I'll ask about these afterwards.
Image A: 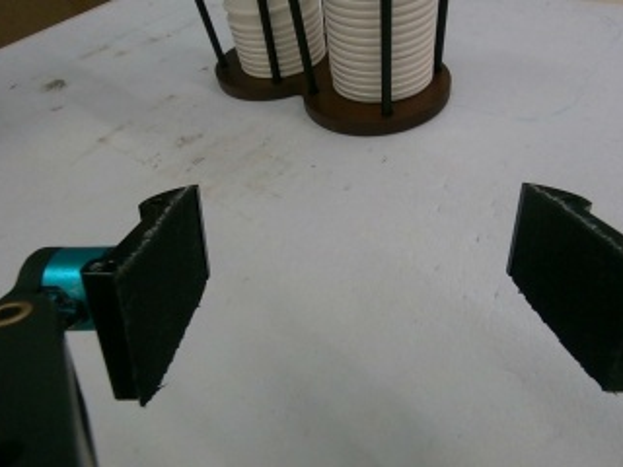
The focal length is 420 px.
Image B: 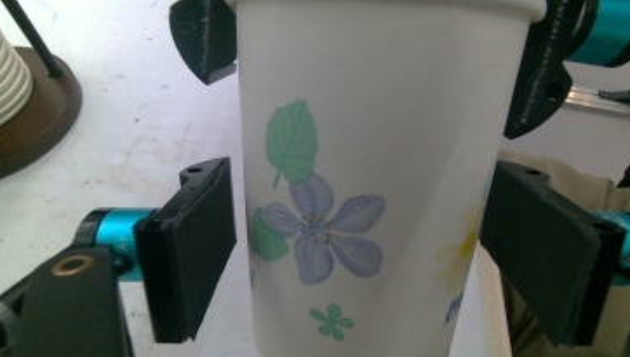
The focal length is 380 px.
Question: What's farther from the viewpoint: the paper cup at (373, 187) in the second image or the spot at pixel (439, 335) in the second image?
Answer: The spot at pixel (439, 335) in the second image

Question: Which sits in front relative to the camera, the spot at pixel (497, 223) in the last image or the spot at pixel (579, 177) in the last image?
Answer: The spot at pixel (497, 223) in the last image

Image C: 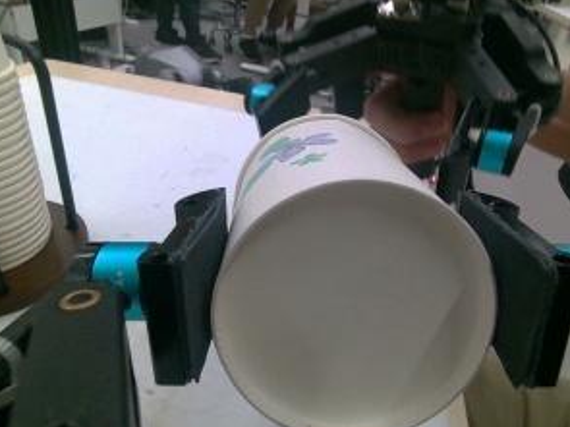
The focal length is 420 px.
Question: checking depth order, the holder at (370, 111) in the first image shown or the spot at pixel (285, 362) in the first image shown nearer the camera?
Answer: The spot at pixel (285, 362) in the first image shown

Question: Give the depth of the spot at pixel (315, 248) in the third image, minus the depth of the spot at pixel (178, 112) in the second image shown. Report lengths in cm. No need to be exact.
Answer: -16 centimetres

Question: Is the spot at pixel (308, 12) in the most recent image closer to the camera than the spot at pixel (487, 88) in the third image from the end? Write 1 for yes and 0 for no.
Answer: 0

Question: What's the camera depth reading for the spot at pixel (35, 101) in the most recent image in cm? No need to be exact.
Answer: 49 centimetres

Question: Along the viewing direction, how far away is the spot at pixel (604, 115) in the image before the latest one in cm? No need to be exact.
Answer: 101 centimetres

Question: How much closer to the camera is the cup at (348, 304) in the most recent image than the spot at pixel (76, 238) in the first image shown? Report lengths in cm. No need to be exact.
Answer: 18 centimetres

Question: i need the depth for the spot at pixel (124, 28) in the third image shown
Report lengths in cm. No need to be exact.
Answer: 306 centimetres

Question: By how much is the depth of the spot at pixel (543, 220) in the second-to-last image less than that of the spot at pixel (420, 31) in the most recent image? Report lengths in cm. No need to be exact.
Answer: 12 centimetres

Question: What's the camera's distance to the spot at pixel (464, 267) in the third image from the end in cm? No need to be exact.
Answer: 20 centimetres

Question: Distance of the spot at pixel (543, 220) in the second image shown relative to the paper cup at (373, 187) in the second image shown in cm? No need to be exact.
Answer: 4 centimetres

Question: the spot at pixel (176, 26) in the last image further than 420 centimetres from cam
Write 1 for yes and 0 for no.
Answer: 0

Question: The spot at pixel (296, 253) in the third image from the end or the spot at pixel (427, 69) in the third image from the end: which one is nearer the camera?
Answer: The spot at pixel (296, 253) in the third image from the end

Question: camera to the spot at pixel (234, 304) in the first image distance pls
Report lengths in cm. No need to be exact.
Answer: 20 centimetres

